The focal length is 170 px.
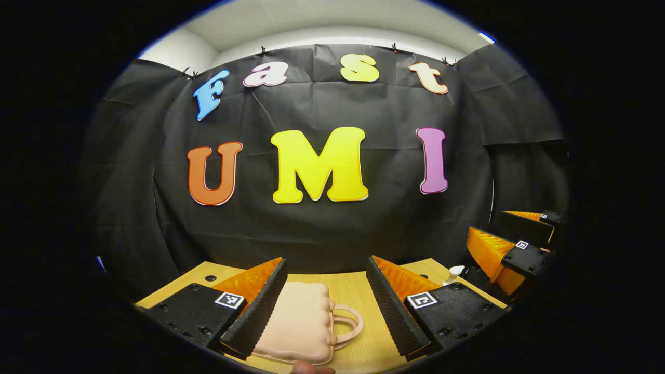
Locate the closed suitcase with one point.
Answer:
(298, 325)

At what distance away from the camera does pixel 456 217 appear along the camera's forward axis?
559 millimetres

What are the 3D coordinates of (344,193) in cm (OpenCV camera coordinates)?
(4.3, 1.7, 54.3)

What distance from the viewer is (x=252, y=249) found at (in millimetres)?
538

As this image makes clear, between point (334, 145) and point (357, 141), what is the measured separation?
0.08 meters

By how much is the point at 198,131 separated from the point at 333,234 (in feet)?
2.60

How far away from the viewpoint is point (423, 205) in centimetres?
56.0

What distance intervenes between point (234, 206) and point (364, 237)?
0.50m

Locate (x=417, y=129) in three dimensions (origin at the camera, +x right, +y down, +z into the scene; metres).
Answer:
(0.350, -0.276, 0.564)

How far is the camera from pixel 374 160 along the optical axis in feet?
1.81

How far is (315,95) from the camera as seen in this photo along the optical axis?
0.56 meters

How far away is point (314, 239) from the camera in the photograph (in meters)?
0.54

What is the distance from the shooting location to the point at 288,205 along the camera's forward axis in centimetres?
53.6

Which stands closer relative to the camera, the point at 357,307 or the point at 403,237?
the point at 357,307

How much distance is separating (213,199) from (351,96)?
0.73 meters

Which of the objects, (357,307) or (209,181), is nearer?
(357,307)

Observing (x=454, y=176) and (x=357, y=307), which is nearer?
(x=357, y=307)

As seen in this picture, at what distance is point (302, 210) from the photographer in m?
0.54
